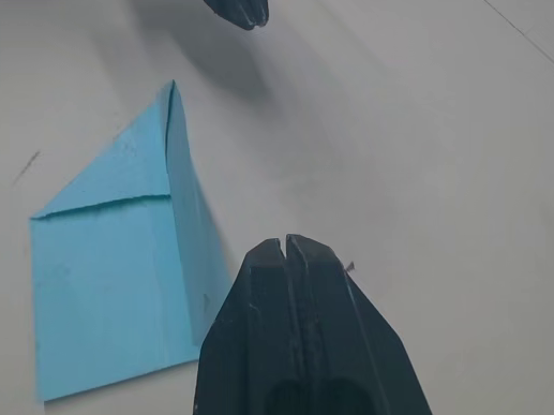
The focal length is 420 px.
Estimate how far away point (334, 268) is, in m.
0.078
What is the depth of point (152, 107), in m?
0.208
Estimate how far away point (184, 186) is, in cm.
18.4
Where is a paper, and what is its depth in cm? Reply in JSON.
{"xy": [132, 282], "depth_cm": 15.9}
